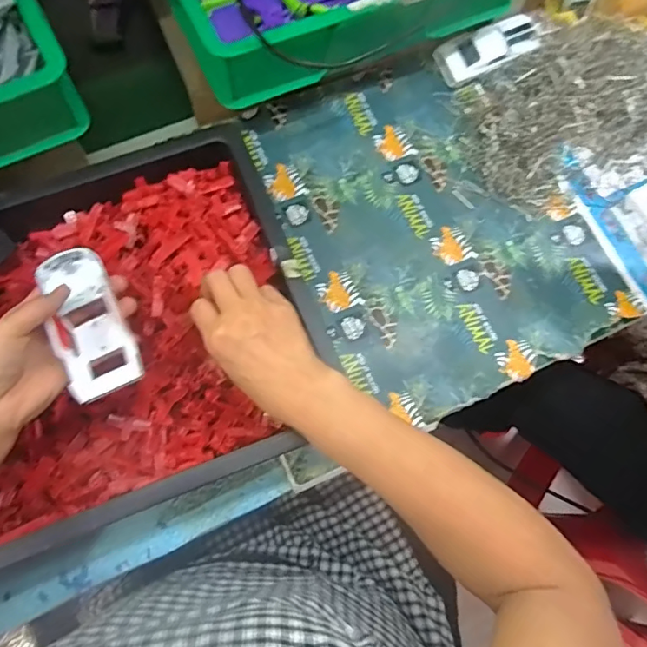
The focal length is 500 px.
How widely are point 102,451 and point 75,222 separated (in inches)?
8.84

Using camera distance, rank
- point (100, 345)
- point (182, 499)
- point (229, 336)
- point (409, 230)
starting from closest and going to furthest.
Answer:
point (229, 336)
point (100, 345)
point (182, 499)
point (409, 230)

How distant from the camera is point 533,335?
1.795 ft

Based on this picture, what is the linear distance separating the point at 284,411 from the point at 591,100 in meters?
0.529

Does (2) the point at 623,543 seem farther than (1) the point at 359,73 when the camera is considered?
Yes

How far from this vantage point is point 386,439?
1.214 ft

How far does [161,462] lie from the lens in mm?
452

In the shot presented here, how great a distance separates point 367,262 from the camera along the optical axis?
1.824ft

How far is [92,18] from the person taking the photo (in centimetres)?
64.6

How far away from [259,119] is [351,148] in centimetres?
11.5

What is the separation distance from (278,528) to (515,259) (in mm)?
416

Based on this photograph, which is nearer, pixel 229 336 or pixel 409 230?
pixel 229 336

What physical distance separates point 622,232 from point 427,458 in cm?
41.0

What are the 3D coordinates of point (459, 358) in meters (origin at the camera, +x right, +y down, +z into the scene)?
(0.144, 0.037, 0.531)

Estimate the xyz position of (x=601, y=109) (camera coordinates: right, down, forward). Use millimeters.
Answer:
(329, -253, 608)

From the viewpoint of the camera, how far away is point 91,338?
1.383ft

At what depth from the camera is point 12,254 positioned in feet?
1.573

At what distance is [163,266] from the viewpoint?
0.468m

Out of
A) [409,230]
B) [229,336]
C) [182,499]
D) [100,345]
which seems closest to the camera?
[229,336]

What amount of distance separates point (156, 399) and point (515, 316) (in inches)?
15.23

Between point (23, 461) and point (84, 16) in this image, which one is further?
point (84, 16)

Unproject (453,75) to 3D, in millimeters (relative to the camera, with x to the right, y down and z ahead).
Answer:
(159, -302, 620)

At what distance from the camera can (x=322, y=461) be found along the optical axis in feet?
1.582
